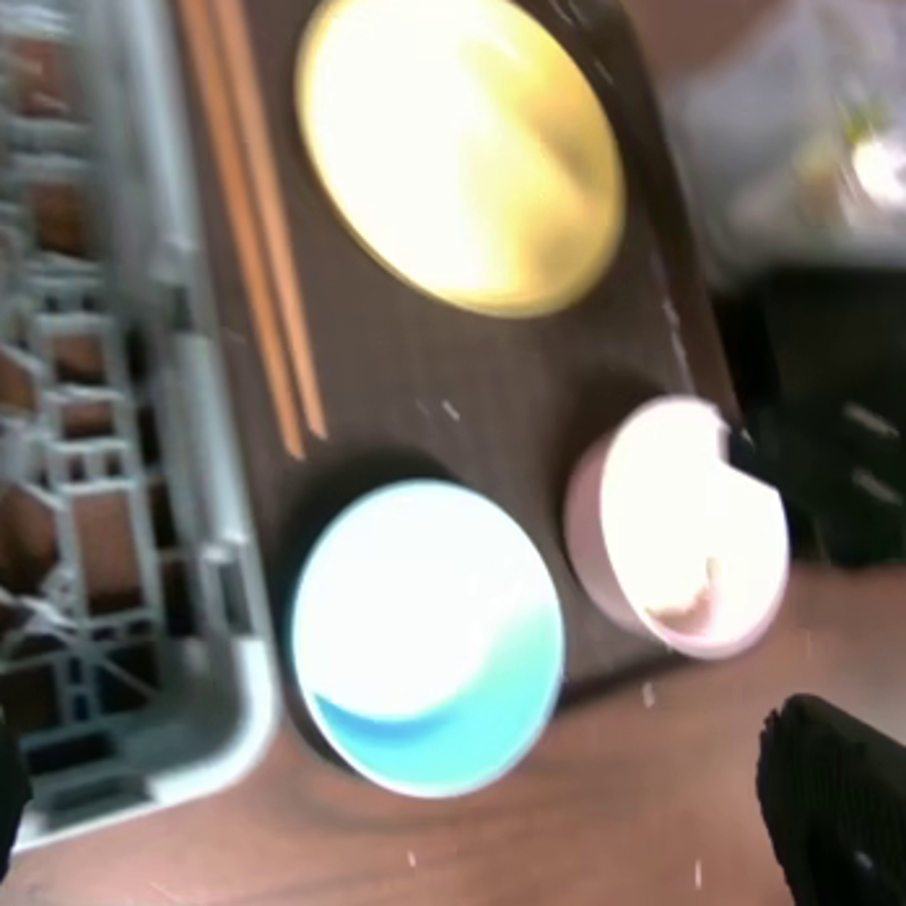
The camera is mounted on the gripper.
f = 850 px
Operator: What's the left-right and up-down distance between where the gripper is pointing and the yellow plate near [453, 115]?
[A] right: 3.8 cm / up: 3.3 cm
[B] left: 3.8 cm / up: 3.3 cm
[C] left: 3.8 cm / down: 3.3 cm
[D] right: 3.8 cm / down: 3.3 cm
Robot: A
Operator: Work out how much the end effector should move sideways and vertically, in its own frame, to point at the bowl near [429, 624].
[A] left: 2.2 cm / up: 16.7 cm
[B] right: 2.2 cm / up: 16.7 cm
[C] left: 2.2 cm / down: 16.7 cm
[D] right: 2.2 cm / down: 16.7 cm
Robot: D
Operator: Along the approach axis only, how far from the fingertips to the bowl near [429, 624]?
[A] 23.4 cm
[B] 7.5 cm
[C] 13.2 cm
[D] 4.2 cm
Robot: A
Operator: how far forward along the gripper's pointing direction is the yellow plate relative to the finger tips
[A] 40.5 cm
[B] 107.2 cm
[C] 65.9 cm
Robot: A
